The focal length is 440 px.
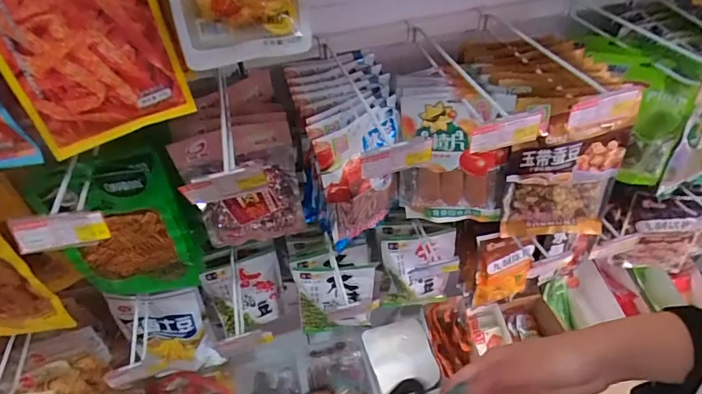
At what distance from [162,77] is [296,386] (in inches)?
31.39

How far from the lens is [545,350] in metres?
0.353

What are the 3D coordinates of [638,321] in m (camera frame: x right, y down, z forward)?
(0.222, 0.096, 0.346)

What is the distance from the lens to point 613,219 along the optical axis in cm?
93.4

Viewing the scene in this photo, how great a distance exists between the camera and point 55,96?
0.418 meters

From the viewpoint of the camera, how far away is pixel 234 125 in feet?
1.896

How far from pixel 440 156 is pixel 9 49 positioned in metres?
0.526

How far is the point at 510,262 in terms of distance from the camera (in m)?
0.892

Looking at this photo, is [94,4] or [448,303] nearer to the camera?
[94,4]

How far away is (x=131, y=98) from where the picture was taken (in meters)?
0.455

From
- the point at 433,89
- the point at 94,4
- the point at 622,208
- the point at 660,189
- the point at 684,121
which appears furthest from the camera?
the point at 622,208

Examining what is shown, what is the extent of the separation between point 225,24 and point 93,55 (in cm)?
12.8

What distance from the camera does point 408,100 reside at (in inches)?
24.10

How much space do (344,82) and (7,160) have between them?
0.410 meters

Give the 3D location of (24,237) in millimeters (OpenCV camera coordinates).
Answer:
(-344, 43, 461)

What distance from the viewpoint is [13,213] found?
593 mm

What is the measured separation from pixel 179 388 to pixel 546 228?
2.871ft

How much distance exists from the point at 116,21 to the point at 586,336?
49.0 cm

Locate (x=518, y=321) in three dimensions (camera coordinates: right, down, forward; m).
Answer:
(0.416, 0.308, 1.107)

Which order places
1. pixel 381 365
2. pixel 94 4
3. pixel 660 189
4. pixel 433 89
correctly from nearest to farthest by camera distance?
pixel 94 4, pixel 433 89, pixel 660 189, pixel 381 365

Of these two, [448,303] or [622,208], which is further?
[448,303]

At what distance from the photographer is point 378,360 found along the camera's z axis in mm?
1021

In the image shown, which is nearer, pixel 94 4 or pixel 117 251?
pixel 94 4
